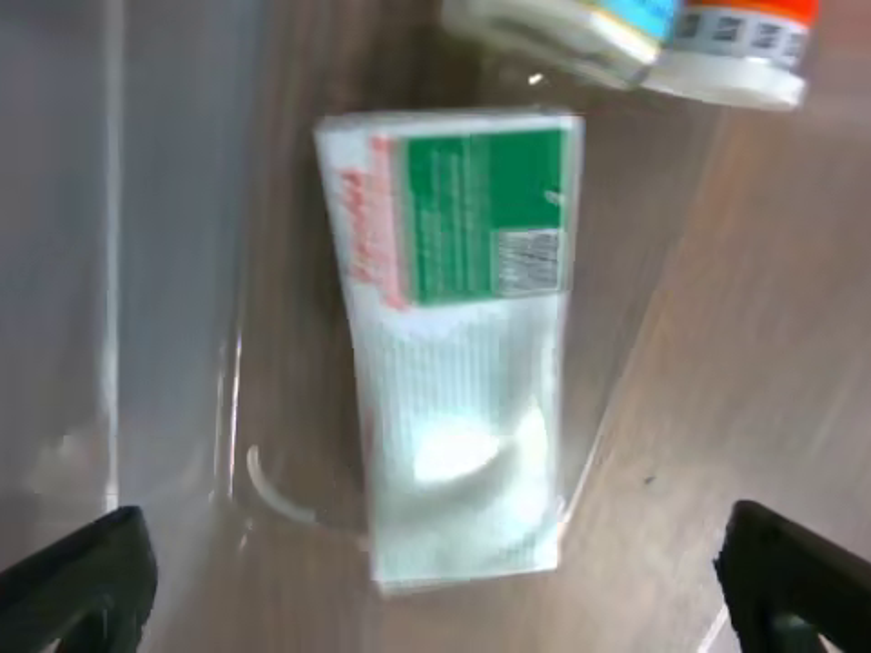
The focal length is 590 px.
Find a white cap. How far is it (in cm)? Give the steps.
Location: (708, 78)
Edge pixels: (650, 71), (805, 90)
Apparent size = sqrt((805 - 650)**2 + (90 - 71)**2) = 156 px
Physical size ~ 3.0 cm
Depth = focal length * physical size / apparent size = 590 * 3.0 / 156 = 11.3 cm
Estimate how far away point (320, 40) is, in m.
0.137
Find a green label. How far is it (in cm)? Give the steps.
Location: (483, 180)
Edge pixels: (480, 135), (490, 298)
Apparent size = sqrt((490 - 480)**2 + (298 - 135)**2) = 163 px
Physical size ~ 3.4 cm
Depth = focal length * physical size / apparent size = 590 * 3.4 / 163 = 12.3 cm
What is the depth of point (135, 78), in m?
0.138
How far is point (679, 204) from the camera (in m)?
0.156
